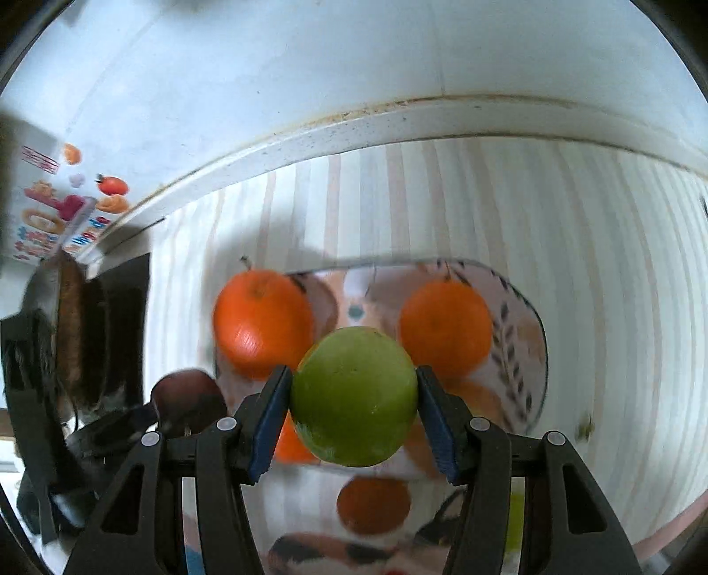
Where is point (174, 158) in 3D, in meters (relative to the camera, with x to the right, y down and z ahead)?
(-0.220, -0.176, 0.253)

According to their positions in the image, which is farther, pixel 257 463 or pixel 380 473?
pixel 380 473

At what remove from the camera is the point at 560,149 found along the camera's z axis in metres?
0.189

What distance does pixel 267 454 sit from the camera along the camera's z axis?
0.242 feet

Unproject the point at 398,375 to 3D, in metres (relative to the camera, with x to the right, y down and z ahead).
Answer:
(0.017, 0.027, 0.094)

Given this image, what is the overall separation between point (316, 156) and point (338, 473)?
12.64 inches

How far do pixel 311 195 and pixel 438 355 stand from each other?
0.204 m

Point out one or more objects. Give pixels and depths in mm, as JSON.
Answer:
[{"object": "plate", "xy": [529, 319], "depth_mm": 161}, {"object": "white ledge", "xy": [398, 121], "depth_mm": 219}]

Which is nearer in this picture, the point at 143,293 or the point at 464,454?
the point at 464,454

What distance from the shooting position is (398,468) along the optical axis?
17.4 cm

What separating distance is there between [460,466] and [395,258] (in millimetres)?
187

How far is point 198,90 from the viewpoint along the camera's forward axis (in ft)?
0.542

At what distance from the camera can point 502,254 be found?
0.655 ft

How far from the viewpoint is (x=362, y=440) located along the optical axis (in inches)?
3.41

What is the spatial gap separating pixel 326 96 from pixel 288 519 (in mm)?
423

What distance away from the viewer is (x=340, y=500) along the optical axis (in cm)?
16.2

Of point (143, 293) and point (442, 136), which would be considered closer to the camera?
point (442, 136)

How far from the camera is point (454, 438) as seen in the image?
0.067 m
